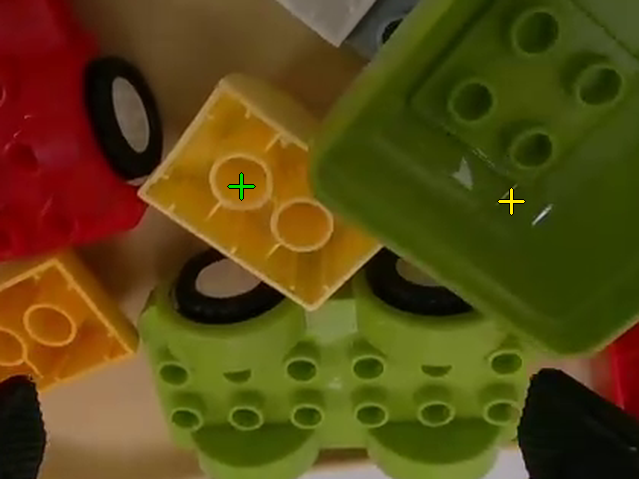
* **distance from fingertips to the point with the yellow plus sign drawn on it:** 5.4 cm
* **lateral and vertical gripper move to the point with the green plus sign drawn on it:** Left by 0.9 cm, up by 1.8 cm
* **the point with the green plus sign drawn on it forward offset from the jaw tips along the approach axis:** 4.3 cm
